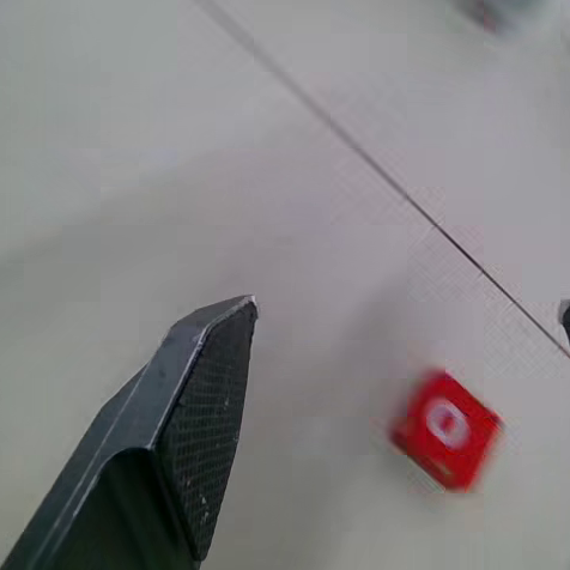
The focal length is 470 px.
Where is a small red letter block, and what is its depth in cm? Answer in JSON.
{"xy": [446, 431], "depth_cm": 14.7}
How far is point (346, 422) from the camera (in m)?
0.142
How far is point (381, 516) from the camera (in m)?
0.133
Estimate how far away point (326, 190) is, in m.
0.187
